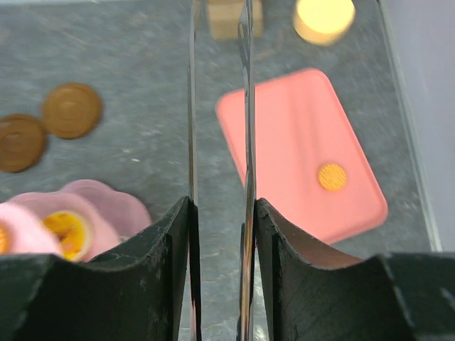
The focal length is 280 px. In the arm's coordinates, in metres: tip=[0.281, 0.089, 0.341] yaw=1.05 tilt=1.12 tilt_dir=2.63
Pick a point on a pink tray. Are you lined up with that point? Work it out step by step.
Pink tray: at (303, 129)
Spot straight below the gripper: (225, 228)
Error right in the image ≈ 0.144 m
Error up in the image ≈ 0.176 m
Image right, in the arm's axes = (cos(yaw), sin(yaw)) = (cos(1.05), sin(1.05)) = (0.498, 0.867)
Image up, in the arm's axes = (-sin(yaw), cos(yaw)) = (-0.867, 0.498)
Move = error right × image right + error up × image up = 0.144 × (0.498, 0.867) + 0.176 × (-0.867, 0.498) = (-0.081, 0.212) m
New position = tip + move = (0.281, 0.089) + (-0.081, 0.212) = (0.200, 0.301) m
Distance to move = √((-0.081)² + 0.212²) = 0.227 m
Lined up (within 0.02 m)? 0.227 ≥ 0.02, so no
